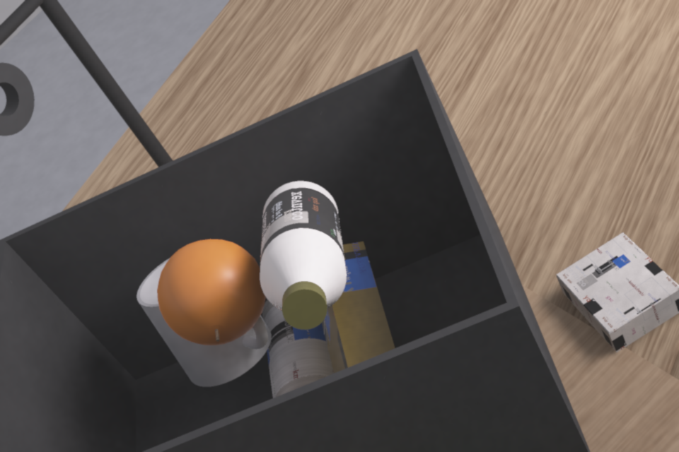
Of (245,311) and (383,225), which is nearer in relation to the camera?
(245,311)

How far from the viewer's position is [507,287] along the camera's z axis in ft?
2.072

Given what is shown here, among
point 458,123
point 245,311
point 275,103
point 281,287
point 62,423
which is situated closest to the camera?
point 281,287

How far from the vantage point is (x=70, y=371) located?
0.916 m

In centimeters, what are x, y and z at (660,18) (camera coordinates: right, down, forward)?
(34.0, -22.0, 109.3)

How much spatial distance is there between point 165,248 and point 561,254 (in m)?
0.358

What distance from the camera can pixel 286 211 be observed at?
2.532 feet

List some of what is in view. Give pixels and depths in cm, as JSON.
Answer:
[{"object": "box", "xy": [620, 292], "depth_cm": 83.7}]

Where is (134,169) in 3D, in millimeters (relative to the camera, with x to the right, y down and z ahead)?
(-261, -73, 1315)

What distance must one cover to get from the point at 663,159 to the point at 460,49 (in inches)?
12.91

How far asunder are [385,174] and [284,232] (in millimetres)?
203

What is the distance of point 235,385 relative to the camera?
977mm

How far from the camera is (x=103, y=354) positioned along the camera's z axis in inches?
39.15

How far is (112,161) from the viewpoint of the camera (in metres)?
1.349

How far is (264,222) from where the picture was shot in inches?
31.27

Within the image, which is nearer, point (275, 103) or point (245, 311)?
point (245, 311)

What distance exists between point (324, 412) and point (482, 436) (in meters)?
0.117

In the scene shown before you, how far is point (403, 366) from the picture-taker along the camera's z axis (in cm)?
63.8
